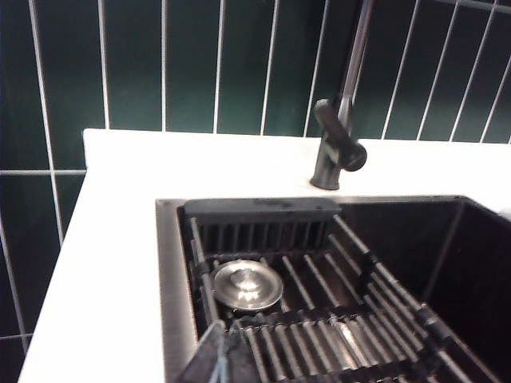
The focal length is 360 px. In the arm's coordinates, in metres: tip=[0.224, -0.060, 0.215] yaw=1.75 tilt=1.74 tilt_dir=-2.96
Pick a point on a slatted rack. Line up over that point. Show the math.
Slatted rack: pixel (318, 312)
Going straight down, the gripper lands: below the image
Error right in the image ≈ 0.086 m
Error up in the image ≈ 0.259 m
Image right, in the arm's axes = (cos(yaw), sin(yaw)) = (cos(1.75), sin(1.75)) = (-0.178, 0.984)
Image up, in the arm's axes = (-sin(yaw), cos(yaw)) = (-0.984, -0.178)
Move = error right * image right + error up * image up = 0.086 * (-0.178, 0.984) + 0.259 * (-0.984, -0.178) = (-0.270, 0.039) m
Target = tip + move = (0.224, -0.060) + (-0.270, 0.039) = (-0.046, -0.021) m
Length of the move = sqrt((-0.270)^2 + 0.039^2) = 0.273 m
Lined up already (within 0.02 m)? 0.273 >= 0.02, so no
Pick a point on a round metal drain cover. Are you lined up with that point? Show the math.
Round metal drain cover: pixel (248, 282)
Going straight down, the gripper lands: below the image
Error right in the image ≈ 0.005 m
Error up in the image ≈ 0.275 m
Image right, in the arm's axes = (cos(yaw), sin(yaw)) = (cos(1.75), sin(1.75)) = (-0.178, 0.984)
Image up, in the arm's axes = (-sin(yaw), cos(yaw)) = (-0.984, -0.178)
Move = error right * image right + error up * image up = 0.005 * (-0.178, 0.984) + 0.275 * (-0.984, -0.178) = (-0.271, -0.044) m
Target = tip + move = (0.224, -0.060) + (-0.271, -0.044) = (-0.047, -0.104) m
Length of the move = sqrt((-0.271)^2 + (-0.044)^2) = 0.275 m
Lined up (within 0.02 m)? 0.275 >= 0.02, so no
